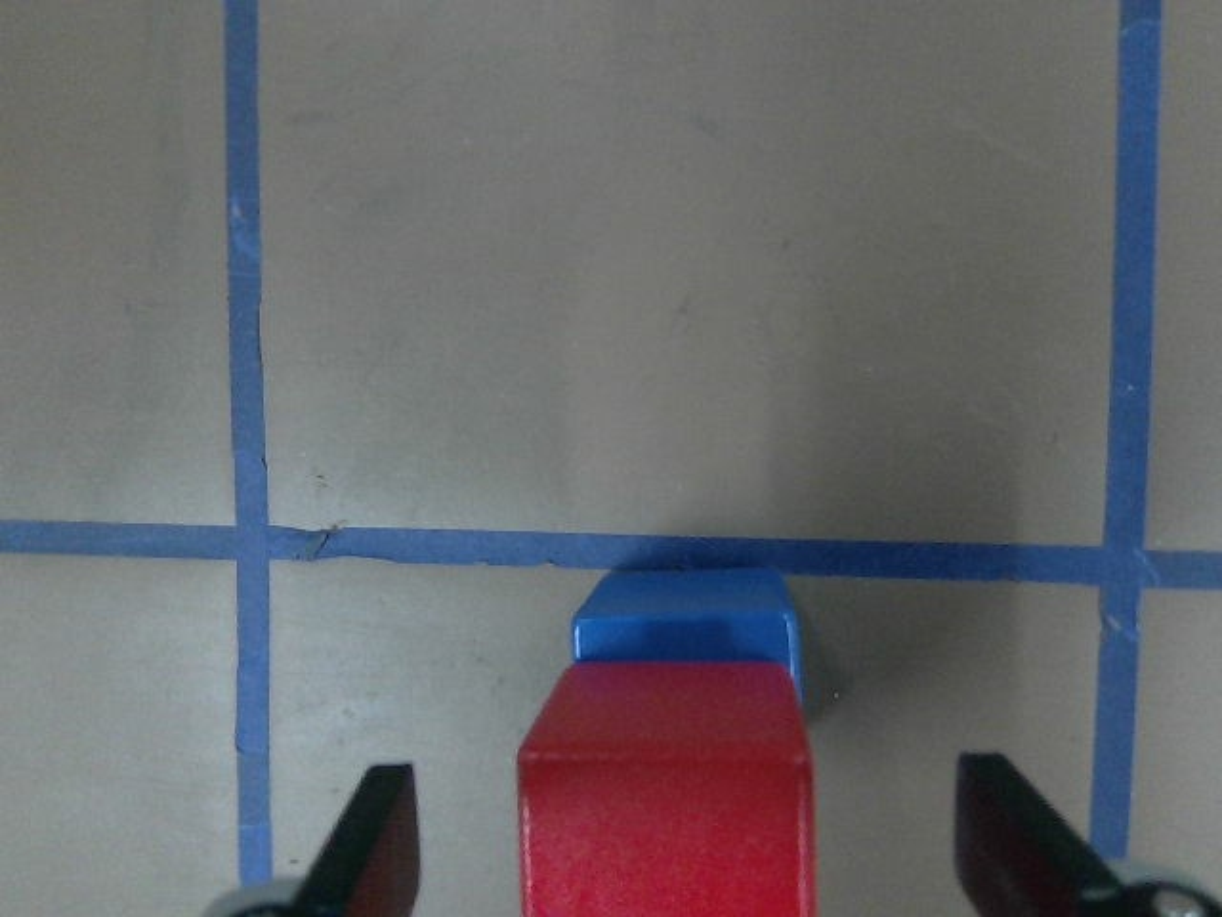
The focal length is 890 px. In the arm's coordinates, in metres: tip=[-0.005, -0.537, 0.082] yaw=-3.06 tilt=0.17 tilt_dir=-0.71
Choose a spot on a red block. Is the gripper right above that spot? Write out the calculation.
Red block: pixel (669, 784)
Spot straight below the gripper: (680, 778)
Gap right in the picture ≈ -0.002 m
Gap up in the picture ≈ 0.002 m
Picture right, in the arm's axes = (cos(yaw), sin(yaw)) = (cos(-3.06), sin(-3.06)) = (-0.997, -0.082)
Picture up, in the arm's axes = (-sin(yaw), cos(yaw)) = (0.082, -0.997)
Move = gap right × picture right + gap up × picture up = -0.002 × (-0.997, -0.082) + 0.002 × (0.082, -0.997) = (0.002, -0.002) m
Goal = tip + move = (-0.005, -0.537) + (0.002, -0.002) = (-0.003, -0.539) m
Distance to move = √(0.002² + (-0.002)²) = 0.003 m
Lined up (within 0.02 m)? 0.003 < 0.02, so yes
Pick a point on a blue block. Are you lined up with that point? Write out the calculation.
Blue block: pixel (694, 616)
Spot straight below the gripper: (680, 778)
Gap right in the picture ≈ 0.002 m
Gap up in the picture ≈ 0.023 m
Picture right, in the arm's axes = (cos(yaw), sin(yaw)) = (cos(-3.06), sin(-3.06)) = (-0.997, -0.082)
Picture up, in the arm's axes = (-sin(yaw), cos(yaw)) = (0.082, -0.997)
Move = gap right × picture right + gap up × picture up = 0.002 × (-0.997, -0.082) + 0.023 × (0.082, -0.997) = (0.000, -0.023) m
Goal = tip + move = (-0.005, -0.537) + (0.000, -0.023) = (-0.005, -0.560) m
Distance to move = √(0.000² + (-0.023)²) = 0.023 m
Lined up (within 0.02 m)? 0.023 ≥ 0.02, so no
